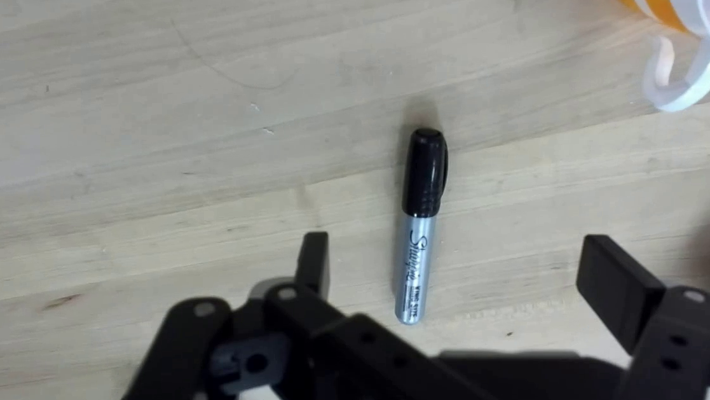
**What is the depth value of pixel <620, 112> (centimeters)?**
Approximately 26.1 cm.

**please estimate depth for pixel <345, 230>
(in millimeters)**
Approximately 310 mm.

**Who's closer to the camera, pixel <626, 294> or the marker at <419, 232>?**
Pixel <626, 294>.

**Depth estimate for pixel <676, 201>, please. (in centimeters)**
Approximately 28.5 cm.

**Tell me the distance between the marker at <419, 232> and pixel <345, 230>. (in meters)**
Approximately 0.053 m.

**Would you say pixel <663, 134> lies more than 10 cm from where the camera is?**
Yes.

